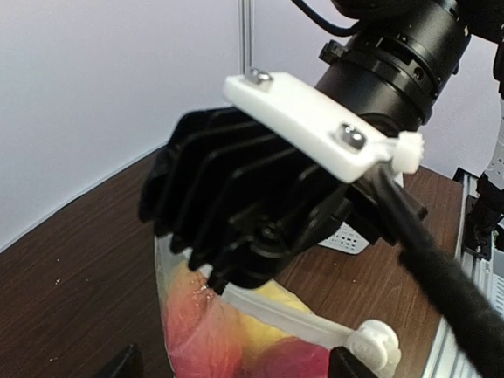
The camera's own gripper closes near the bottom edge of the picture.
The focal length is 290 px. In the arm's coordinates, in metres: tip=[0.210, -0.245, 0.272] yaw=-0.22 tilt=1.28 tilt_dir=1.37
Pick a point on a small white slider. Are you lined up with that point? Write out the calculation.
Small white slider: pixel (373, 343)
Spot straight below the gripper: (235, 363)
Offset right in the picture ≈ 0.045 m
Offset up in the picture ≈ -0.002 m
Picture right, in the arm's axes = (cos(yaw), sin(yaw)) = (cos(-0.22), sin(-0.22)) = (0.976, -0.218)
Picture up, in the arm's axes = (-sin(yaw), cos(yaw)) = (0.218, 0.976)
Move = offset right × picture right + offset up × picture up = 0.045 × (0.976, -0.218) + (-0.002) × (0.218, 0.976) = (0.043, -0.012) m
New position = tip + move = (0.210, -0.245) + (0.043, -0.012) = (0.253, -0.257) m
Length of the move = √(0.043² + (-0.012)²) = 0.045 m
Lined up (within 0.02 m)? 0.045 ≥ 0.02, so no
